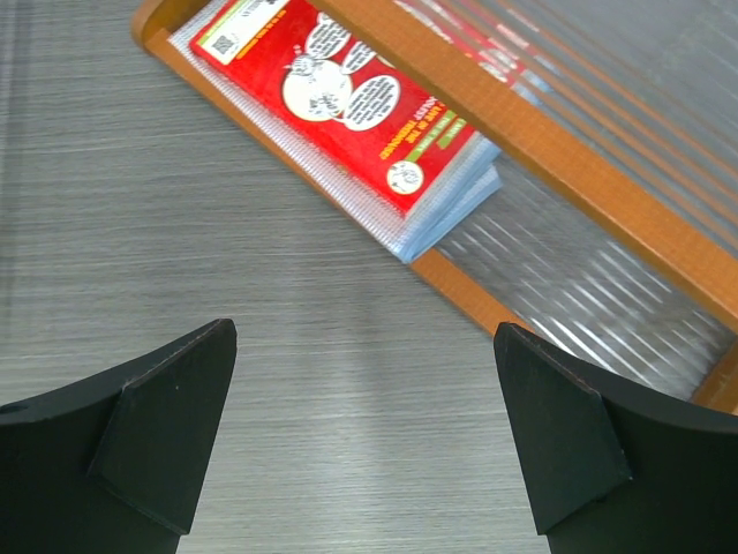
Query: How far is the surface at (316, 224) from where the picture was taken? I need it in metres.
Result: About 0.334 m from the camera.
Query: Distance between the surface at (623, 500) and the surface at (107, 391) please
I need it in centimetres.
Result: About 9.3 cm apart.
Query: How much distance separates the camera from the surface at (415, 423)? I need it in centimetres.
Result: Depth: 31.6 cm.
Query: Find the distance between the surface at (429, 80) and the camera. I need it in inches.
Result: That's 7.1 in.
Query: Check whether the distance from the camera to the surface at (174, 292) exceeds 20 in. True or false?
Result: False.
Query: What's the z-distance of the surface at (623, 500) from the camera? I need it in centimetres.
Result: It's roughly 7.4 cm from the lens.
